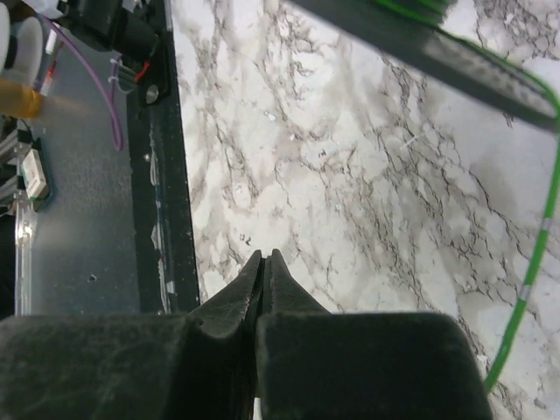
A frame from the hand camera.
Give the depth of the spot at pixel (225, 402) relative to the camera.
0.058 m.

how much further is the spot at pixel (241, 91) than the spot at pixel (498, 364) from the cam
0.178 m.

Ranking the spot at pixel (247, 22) and the spot at pixel (369, 327) by distance from the camera, which comes out farther?
The spot at pixel (247, 22).

farther from camera: the spot at pixel (404, 143) or the spot at pixel (491, 259)?
The spot at pixel (404, 143).

Between the spot at pixel (498, 364) and the spot at pixel (225, 402), what's the distance?
0.288 m.

